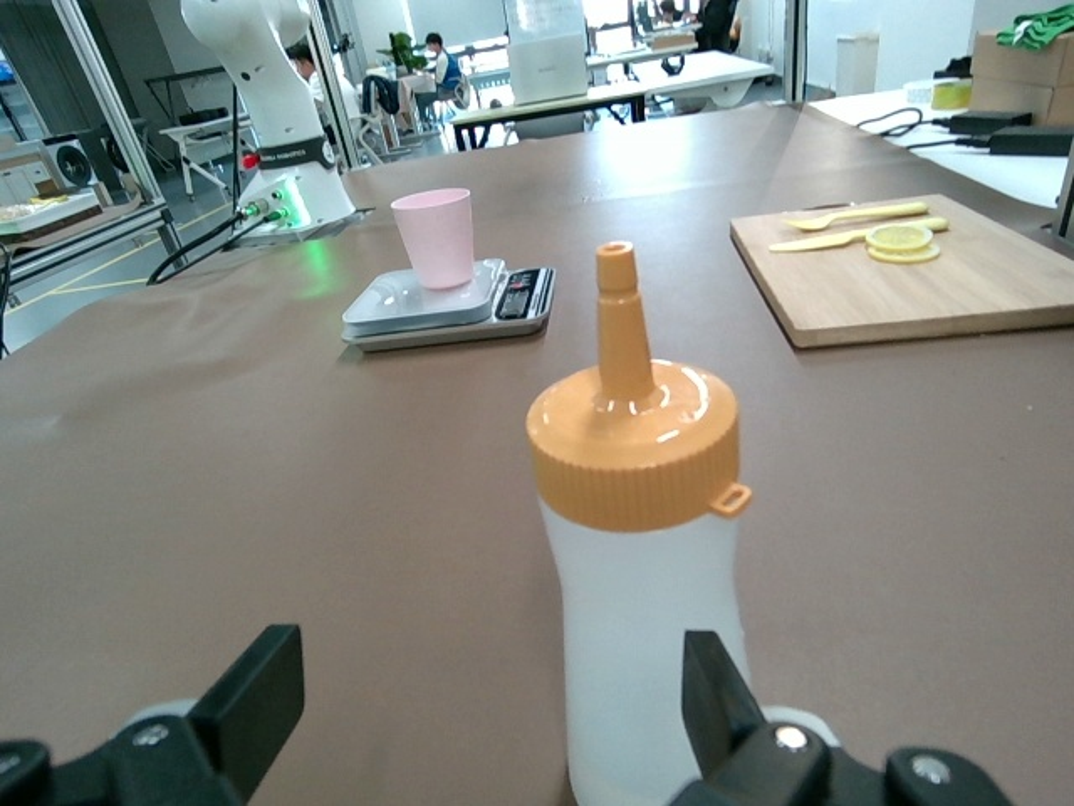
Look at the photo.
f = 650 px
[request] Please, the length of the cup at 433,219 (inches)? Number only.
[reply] 4.0
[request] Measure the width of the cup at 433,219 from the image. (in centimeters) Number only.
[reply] 6.6
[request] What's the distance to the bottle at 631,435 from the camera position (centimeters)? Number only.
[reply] 14.9
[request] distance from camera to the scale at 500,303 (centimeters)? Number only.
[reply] 63.3
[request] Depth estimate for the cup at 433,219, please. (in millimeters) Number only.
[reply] 597
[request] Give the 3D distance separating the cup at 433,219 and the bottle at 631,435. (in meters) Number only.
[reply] 0.497
